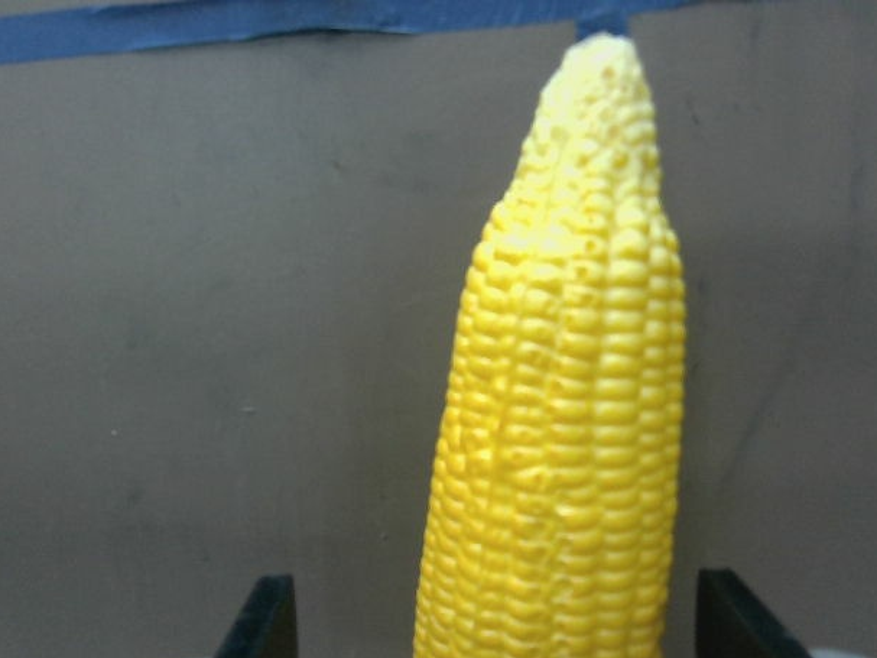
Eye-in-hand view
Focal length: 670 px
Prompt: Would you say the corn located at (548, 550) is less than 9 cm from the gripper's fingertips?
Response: Yep.

